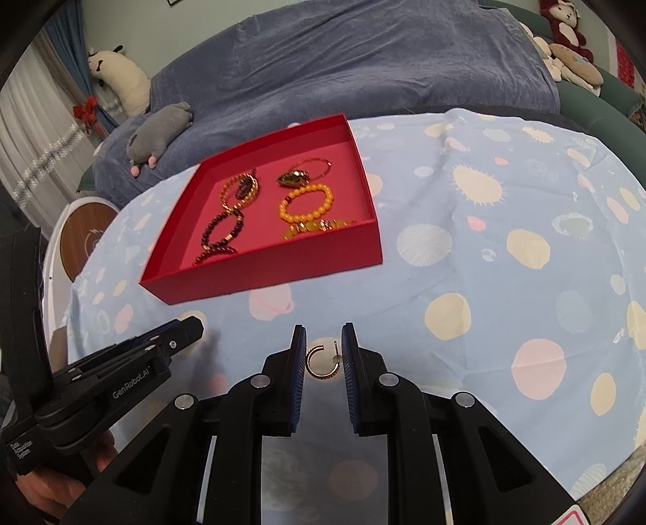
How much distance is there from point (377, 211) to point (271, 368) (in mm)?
193

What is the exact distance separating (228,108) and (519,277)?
1.350 metres

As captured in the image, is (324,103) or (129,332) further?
(324,103)

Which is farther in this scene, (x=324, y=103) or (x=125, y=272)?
(x=324, y=103)

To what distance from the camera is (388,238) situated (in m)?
0.214

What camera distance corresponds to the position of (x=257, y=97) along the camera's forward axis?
3.177ft

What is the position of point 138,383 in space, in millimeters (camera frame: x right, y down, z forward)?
(-89, 54, 86)

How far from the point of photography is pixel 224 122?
849 millimetres

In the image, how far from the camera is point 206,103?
105.4 centimetres

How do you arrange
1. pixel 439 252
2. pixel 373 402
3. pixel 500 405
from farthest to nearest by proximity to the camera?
pixel 439 252, pixel 500 405, pixel 373 402

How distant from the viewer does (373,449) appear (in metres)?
0.124

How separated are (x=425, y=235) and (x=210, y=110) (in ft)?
4.596

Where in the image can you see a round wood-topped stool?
(81, 234)

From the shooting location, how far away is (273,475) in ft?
0.413

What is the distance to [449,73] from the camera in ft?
2.037

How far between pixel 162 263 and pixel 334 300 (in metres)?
0.207

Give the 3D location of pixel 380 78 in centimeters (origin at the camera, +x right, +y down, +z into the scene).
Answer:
(20.3, -70.1, 69.4)

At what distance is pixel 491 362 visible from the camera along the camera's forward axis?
132mm
